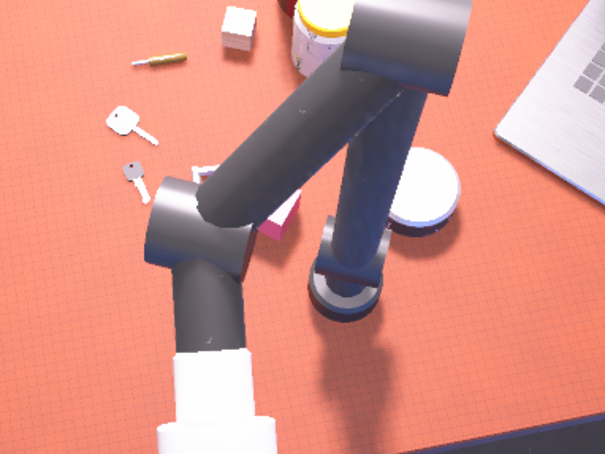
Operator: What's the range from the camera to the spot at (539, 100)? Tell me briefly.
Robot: Depth: 120.1 cm.
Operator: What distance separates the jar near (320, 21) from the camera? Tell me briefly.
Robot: About 112.1 cm.
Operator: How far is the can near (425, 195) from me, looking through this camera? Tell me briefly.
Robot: About 112.9 cm from the camera.
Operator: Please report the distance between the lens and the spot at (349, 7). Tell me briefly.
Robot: Depth: 112.9 cm.
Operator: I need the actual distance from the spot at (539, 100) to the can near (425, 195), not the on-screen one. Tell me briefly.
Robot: Best guess: 17.4 cm.
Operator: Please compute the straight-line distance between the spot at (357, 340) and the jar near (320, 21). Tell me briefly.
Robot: About 30.7 cm, straight-line.
